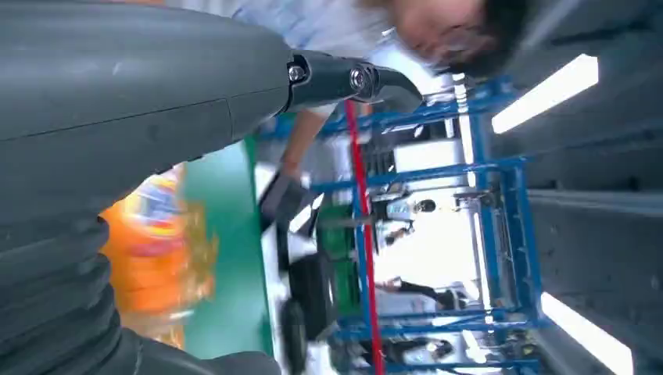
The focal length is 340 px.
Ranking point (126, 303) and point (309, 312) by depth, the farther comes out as point (309, 312).
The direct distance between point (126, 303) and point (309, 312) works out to 624 mm.
